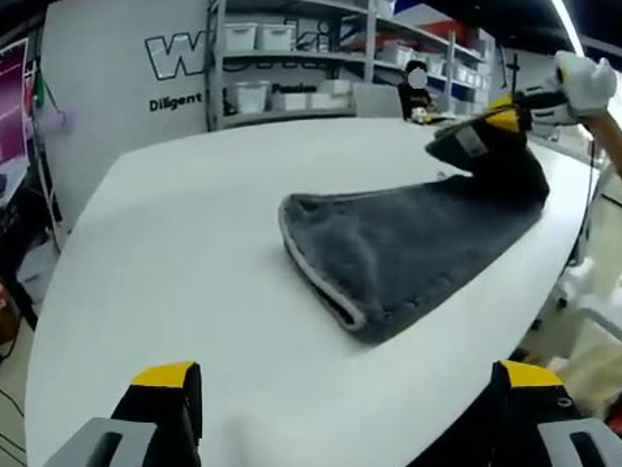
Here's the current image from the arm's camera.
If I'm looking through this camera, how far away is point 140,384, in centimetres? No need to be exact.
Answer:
8 centimetres.
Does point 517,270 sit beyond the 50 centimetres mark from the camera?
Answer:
Nope.
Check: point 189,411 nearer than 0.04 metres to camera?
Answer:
Nope.
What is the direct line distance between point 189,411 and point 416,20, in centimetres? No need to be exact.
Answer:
466 centimetres.
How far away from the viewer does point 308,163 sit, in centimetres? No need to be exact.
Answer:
55 centimetres.
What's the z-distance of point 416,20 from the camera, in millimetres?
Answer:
3014 millimetres.
